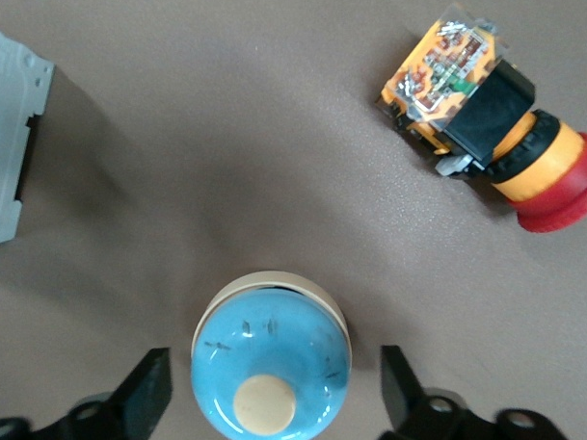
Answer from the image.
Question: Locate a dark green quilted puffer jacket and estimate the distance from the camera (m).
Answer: not in frame

